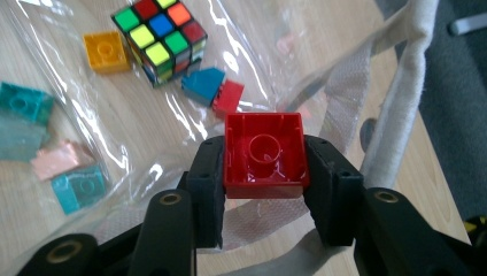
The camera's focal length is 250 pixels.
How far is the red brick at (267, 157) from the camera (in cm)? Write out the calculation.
Physical span ≈ 3.6 cm
Edge pixels: (267, 113), (267, 198)
Span in pixels = 198 − 113 = 85 px
Depth = focal length × physical span / span in pixels = 250 × 3.6 / 85 = 10.6 cm
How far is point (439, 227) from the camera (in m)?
0.325
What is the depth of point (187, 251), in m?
0.051
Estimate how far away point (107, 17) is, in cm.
25.1
